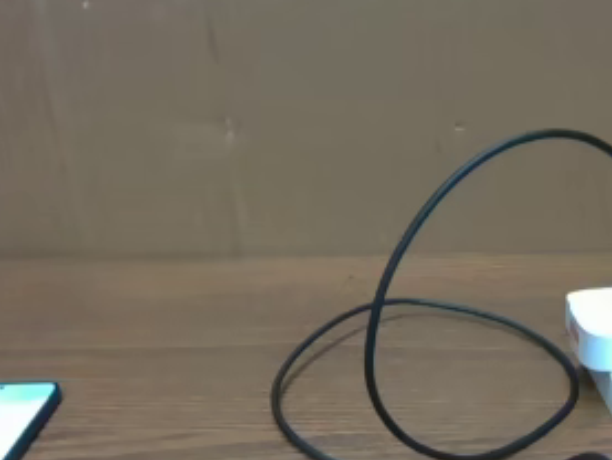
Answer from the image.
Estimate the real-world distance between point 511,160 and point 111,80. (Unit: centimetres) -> Best guess: 33.7 cm.
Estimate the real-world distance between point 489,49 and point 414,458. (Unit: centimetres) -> Best guess: 33.1 cm.
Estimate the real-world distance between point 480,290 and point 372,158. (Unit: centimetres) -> Best guess: 14.6 cm.
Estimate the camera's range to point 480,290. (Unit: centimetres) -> About 55.1 cm from the camera.
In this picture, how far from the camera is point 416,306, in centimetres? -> Roughly 53.9 cm from the viewpoint.
